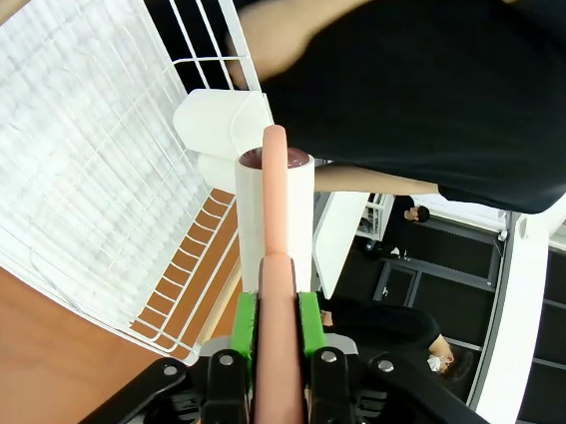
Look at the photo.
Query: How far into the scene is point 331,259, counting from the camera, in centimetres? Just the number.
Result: 144.9
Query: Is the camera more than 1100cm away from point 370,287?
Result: No.
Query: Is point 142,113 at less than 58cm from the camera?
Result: Yes.
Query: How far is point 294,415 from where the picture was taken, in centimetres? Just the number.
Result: 9.6
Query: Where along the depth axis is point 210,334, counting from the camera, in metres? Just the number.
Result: 0.457
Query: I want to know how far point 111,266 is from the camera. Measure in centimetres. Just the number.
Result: 43.8
